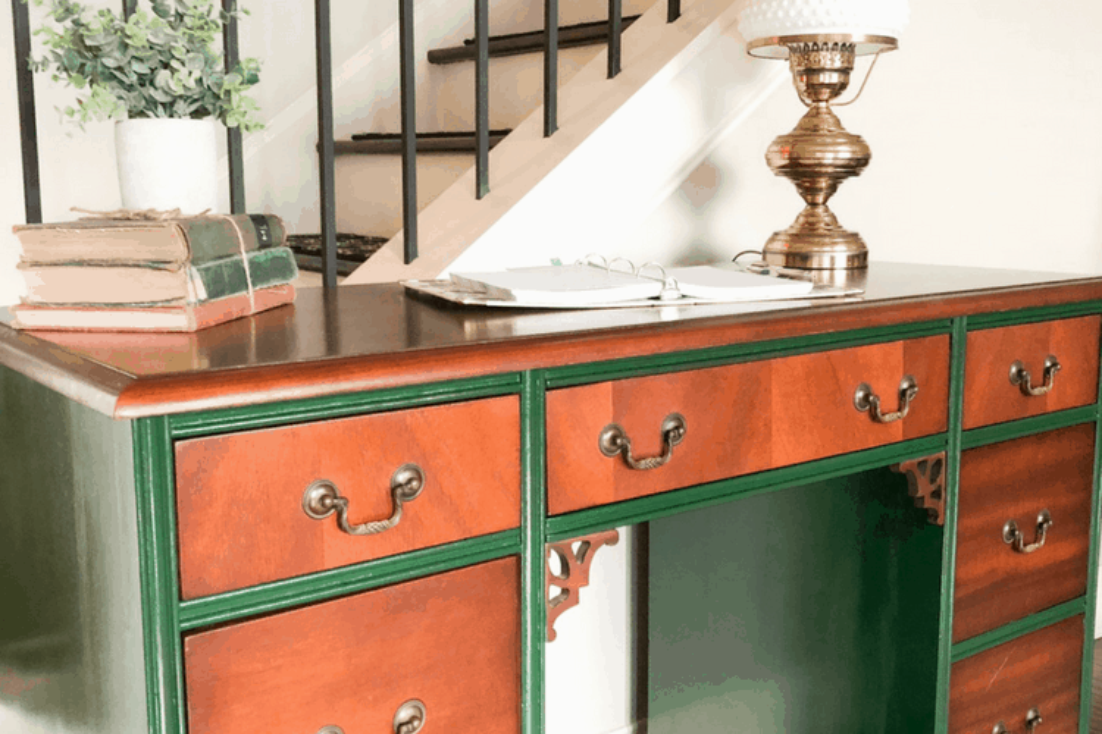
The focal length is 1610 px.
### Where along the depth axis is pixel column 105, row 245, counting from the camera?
1.4 metres

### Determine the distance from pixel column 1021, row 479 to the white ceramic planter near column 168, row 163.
1.1 metres

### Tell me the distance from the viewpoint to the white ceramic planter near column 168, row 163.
1.6 metres

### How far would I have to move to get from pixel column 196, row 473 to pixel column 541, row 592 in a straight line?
0.4 metres

